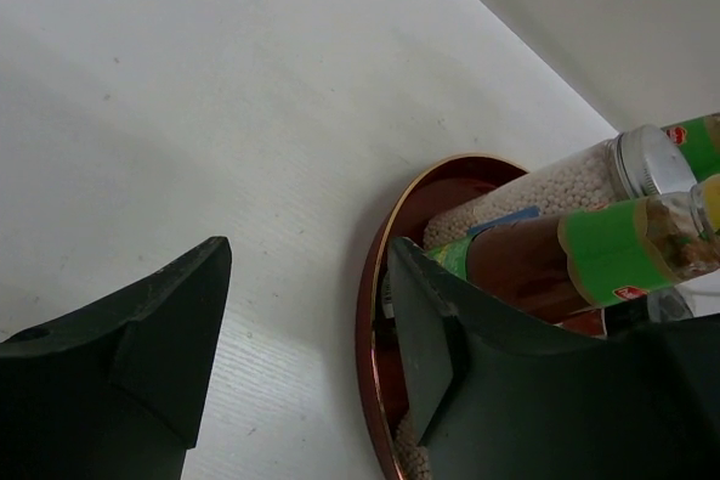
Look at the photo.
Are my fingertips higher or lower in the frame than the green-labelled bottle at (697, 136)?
The fingertips are lower in the frame.

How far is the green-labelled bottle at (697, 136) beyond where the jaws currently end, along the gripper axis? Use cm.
11.5 cm.

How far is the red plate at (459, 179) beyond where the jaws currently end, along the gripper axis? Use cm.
16.4 cm.

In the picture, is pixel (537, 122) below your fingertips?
No.

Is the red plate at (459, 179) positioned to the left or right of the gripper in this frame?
Right, no doubt.

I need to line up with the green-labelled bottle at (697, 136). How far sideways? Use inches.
About 8.7 in right, I think.

